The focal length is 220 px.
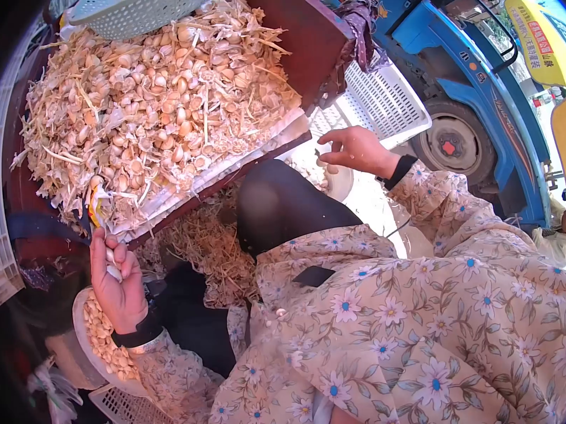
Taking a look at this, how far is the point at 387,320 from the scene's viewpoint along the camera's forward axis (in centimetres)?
14.8

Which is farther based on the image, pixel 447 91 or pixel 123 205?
pixel 447 91

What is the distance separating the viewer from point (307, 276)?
0.323 meters

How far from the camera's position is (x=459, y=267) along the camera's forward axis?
0.109 meters

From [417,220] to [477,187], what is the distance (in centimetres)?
133.7

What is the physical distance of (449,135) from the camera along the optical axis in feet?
2.325

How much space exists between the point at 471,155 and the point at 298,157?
31.53 inches

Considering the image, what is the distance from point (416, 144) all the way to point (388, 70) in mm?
420

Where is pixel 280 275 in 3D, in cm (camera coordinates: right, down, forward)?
(-0.5, 11.0, 36.7)

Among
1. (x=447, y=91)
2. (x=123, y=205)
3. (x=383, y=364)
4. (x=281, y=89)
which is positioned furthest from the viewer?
(x=447, y=91)

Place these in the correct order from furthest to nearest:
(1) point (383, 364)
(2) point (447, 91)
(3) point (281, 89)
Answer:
1. (2) point (447, 91)
2. (3) point (281, 89)
3. (1) point (383, 364)

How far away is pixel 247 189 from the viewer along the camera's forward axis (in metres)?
0.389

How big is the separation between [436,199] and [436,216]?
0.087ft

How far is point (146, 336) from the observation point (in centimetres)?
19.5

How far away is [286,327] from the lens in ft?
0.681

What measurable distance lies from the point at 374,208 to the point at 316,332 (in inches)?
30.09

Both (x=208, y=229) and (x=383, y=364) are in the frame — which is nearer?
(x=383, y=364)

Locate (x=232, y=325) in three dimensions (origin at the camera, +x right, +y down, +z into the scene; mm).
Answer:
(-92, 197, 338)

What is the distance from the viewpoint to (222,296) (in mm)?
608

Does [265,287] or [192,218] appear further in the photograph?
[192,218]

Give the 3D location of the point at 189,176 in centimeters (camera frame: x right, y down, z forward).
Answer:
(-15.4, -5.8, 32.9)

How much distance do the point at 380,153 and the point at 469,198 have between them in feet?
0.520

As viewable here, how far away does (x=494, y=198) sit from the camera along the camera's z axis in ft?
3.260
